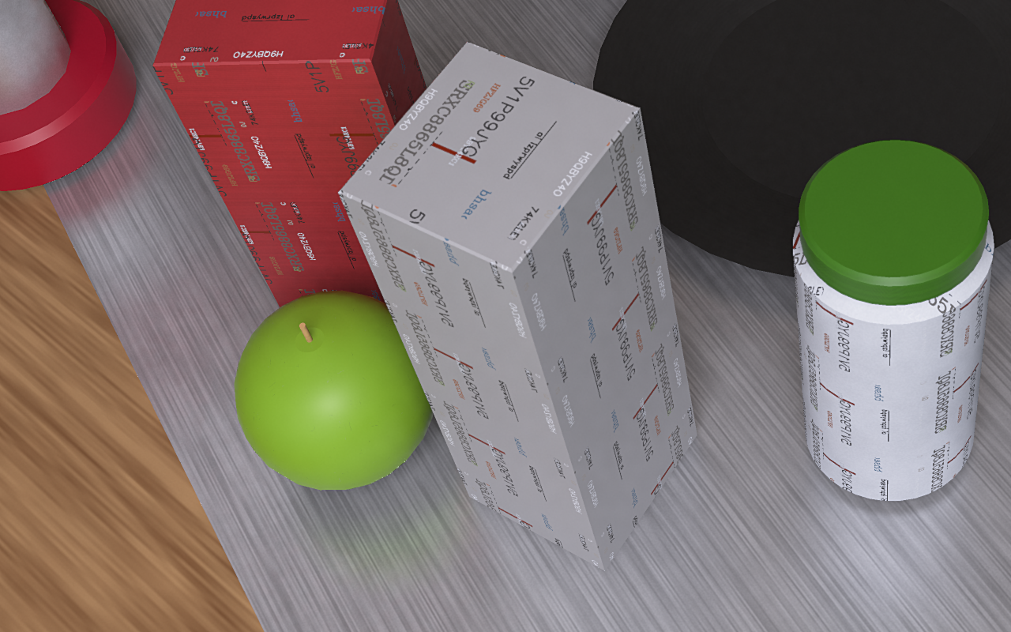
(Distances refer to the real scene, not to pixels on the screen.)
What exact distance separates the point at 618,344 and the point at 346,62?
0.140 meters

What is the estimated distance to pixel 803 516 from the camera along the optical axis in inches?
24.91

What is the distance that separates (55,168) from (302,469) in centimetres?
25.9

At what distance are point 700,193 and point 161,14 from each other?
33.1 centimetres

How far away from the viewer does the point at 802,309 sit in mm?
558

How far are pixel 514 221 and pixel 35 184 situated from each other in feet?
1.335

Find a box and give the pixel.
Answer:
(532, 294)

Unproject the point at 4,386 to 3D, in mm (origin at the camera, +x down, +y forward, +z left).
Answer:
(33, 745, 233)

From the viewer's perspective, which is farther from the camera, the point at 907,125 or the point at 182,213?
the point at 182,213

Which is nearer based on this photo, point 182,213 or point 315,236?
point 315,236

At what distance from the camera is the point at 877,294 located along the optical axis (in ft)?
1.691

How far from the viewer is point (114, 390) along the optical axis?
73.2 cm

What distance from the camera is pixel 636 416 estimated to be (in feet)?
1.958

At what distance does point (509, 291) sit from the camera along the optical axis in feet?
1.579

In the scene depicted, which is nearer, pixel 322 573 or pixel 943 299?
pixel 943 299

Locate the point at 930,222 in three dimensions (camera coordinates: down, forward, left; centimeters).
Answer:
(-3.0, 51.9, -13.7)

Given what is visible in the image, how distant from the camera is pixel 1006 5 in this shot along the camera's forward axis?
29.51 inches

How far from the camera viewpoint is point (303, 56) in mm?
578
